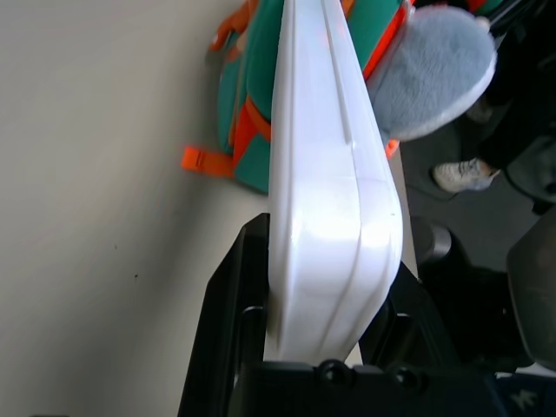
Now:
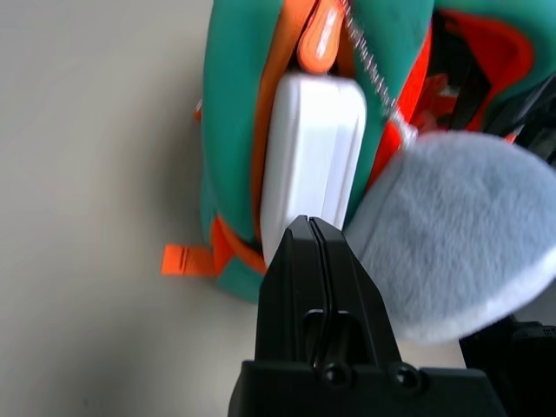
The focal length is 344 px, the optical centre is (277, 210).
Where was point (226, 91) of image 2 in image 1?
out of view
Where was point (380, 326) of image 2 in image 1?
on the gripper
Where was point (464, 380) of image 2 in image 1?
on the gripper
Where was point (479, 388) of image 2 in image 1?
on the gripper
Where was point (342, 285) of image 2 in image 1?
on the gripper
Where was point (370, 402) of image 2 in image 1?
on the gripper
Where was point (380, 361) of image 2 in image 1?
on the gripper
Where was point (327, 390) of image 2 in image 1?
on the gripper
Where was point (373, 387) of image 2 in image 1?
on the gripper
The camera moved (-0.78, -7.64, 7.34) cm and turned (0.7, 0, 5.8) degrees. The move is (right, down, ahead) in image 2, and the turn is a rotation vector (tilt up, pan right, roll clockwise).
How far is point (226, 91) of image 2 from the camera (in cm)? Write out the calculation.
Same point in image 1: out of view, so can't triangulate
Depth by eye ≈ 12.1 cm
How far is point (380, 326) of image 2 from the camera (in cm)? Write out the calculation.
Same point in image 1: it moves with the camera, so can't triangulate
Depth by eye ≈ 8.0 cm
